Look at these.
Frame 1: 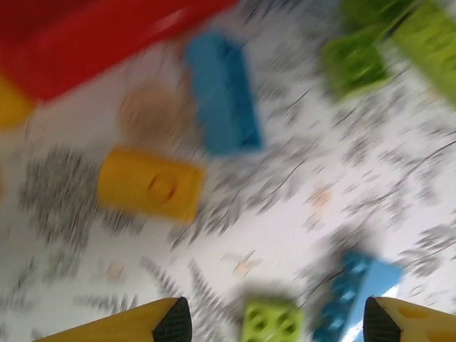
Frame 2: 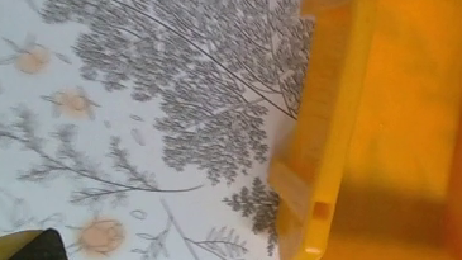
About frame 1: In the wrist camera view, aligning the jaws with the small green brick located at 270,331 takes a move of 0 centimeters to the left and 8 centimeters down.
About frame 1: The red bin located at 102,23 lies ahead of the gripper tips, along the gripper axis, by 11 centimeters.
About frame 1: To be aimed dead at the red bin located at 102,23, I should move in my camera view up.
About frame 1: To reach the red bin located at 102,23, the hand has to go left.
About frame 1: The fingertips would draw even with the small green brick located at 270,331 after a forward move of 6 centimeters.
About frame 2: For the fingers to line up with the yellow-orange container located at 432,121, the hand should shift 9 centimeters to the right.
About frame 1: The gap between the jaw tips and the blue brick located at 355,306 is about 9 centimeters.
